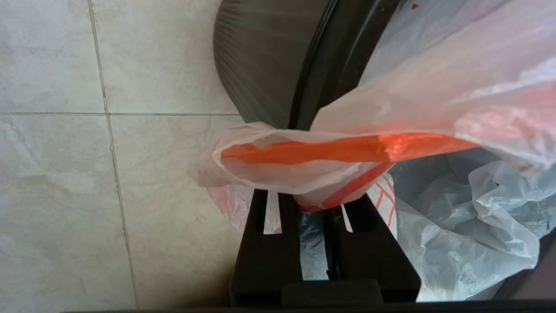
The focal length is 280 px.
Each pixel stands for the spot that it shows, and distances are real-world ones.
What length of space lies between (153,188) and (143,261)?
0.134 m

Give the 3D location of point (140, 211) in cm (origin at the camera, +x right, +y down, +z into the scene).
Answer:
(-19.3, 7.3, 39.5)

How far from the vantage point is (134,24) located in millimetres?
294

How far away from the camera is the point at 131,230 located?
0.405m

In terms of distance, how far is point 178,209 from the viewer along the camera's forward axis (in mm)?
414

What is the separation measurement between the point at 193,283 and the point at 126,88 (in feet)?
1.137

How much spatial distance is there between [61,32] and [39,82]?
0.189 ft

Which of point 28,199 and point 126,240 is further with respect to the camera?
point 126,240

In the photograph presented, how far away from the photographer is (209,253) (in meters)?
0.475

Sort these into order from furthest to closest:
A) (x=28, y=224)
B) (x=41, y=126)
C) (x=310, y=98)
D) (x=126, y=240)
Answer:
(x=126, y=240) > (x=28, y=224) > (x=41, y=126) > (x=310, y=98)

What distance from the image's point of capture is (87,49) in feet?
0.949

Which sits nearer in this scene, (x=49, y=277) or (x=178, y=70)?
(x=178, y=70)

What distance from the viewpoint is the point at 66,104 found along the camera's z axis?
305 millimetres

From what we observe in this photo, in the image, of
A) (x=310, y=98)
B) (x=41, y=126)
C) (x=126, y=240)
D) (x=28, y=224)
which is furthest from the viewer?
(x=126, y=240)

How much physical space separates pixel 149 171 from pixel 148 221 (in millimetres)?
82

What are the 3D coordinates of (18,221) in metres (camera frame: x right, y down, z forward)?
(-0.319, 0.076, 0.346)

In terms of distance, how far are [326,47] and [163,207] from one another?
383 mm

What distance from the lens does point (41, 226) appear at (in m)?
0.358

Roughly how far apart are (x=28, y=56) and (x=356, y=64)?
13.42 inches

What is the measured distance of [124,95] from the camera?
1.052ft

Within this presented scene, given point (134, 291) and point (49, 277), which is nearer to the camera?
point (49, 277)

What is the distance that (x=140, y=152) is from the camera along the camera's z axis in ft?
1.171

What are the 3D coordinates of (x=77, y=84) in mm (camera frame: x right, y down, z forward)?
(-215, -81, 301)
